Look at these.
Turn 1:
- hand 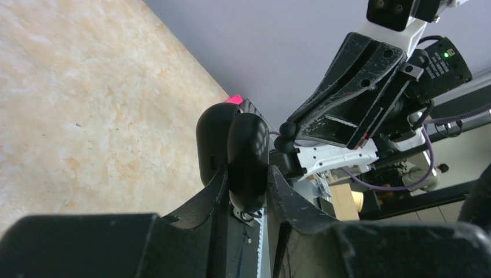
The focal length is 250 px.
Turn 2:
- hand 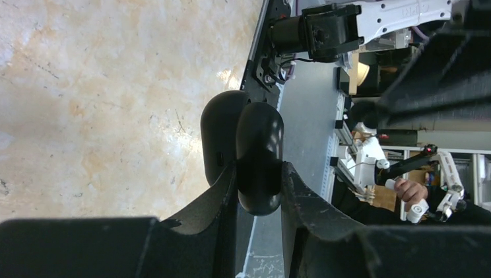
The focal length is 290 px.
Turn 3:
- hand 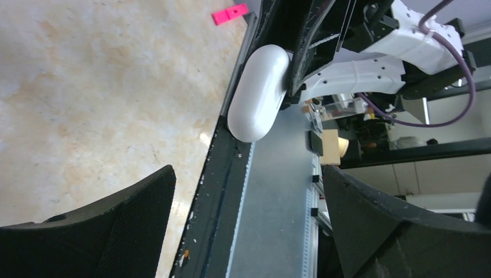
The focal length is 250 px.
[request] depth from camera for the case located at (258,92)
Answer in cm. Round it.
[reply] Roughly 15 centimetres
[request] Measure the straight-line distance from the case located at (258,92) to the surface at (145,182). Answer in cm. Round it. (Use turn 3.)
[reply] Roughly 8 centimetres
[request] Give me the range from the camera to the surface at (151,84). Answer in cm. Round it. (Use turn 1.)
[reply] Roughly 49 centimetres
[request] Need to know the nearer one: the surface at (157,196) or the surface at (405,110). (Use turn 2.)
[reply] The surface at (405,110)
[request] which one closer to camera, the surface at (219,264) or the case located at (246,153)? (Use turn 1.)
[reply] The surface at (219,264)
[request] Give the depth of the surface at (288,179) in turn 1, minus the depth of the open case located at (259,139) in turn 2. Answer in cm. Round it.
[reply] 39 centimetres
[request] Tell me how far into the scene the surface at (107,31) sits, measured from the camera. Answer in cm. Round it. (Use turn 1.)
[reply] Roughly 46 centimetres
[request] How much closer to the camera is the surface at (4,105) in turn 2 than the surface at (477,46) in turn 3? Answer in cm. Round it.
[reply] 52 centimetres
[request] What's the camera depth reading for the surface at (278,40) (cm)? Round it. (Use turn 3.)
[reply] Roughly 17 centimetres
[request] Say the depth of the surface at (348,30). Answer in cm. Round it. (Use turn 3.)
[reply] Roughly 29 centimetres
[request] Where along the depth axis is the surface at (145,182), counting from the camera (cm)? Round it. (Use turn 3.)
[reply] Roughly 11 centimetres
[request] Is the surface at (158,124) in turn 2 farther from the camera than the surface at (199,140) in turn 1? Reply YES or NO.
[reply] YES
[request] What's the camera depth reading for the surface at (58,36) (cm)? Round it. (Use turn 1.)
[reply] Roughly 37 centimetres
